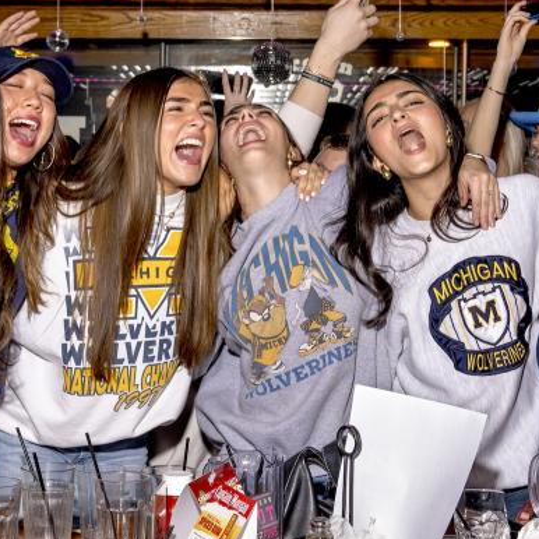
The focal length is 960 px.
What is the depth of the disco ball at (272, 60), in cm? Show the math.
Edges: (272, 39), (272, 85)
Real span ≈ 23.1 cm
Span in pixels = 85 - 39 = 46 px
Distance from the camera = focal length * real span / span in pixels = 960 * 23.1 / 46 = 482.1 cm
